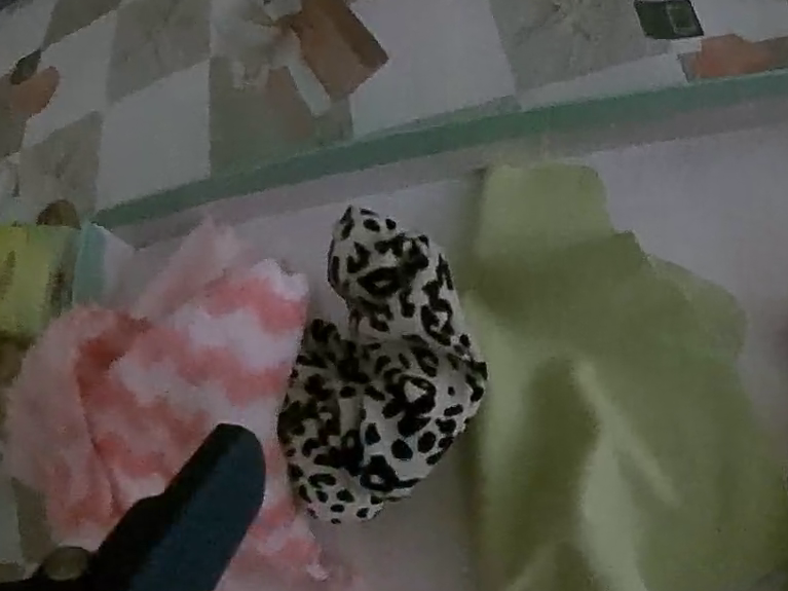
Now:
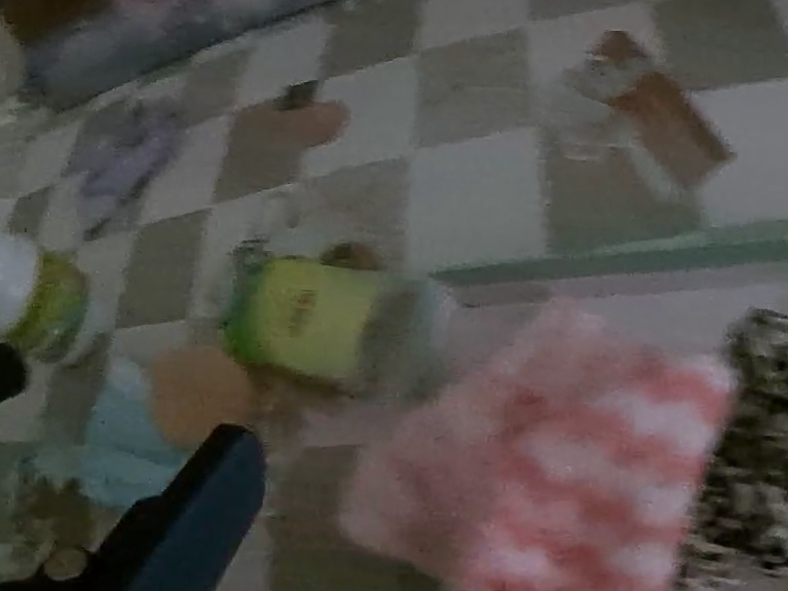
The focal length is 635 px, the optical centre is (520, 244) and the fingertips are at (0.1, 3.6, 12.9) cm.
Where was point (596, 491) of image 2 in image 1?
[173, 412]
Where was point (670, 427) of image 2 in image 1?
[231, 339]
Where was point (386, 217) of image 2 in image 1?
[83, 172]
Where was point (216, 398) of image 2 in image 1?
out of view
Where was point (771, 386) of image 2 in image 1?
[350, 289]
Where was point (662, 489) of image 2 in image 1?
[237, 406]
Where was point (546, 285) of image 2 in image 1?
[195, 214]
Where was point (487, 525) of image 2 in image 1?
[83, 455]
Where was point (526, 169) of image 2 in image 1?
[198, 104]
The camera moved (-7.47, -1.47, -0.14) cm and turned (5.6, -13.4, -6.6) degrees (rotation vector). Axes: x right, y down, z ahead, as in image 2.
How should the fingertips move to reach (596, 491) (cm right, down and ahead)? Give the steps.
In image 1: (173, 412)
Lens distortion: too large to triangulate
Depth ≈ 14.8 cm
Right of the camera ≈ 1.9 cm
Down from the camera ≈ 6.1 cm
From the fingertips = (right, down, depth) - fingertips = (1.9, 6.1, 14.8) - (0.1, 3.6, 12.9) = (1.8, 2.5, 1.9) cm
Between the fingers? no
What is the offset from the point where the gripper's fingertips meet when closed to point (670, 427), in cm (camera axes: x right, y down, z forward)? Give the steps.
In image 1: (231, 339)
Lens distortion: too large to triangulate
Depth ≈ 14.7 cm
Right of the camera ≈ 3.7 cm
Down from the camera ≈ 4.4 cm
From the fingertips = (right, down, depth) - fingertips = (3.7, 4.4, 14.7) - (0.1, 3.6, 12.9) = (3.6, 0.8, 1.8) cm
Between the fingers? no
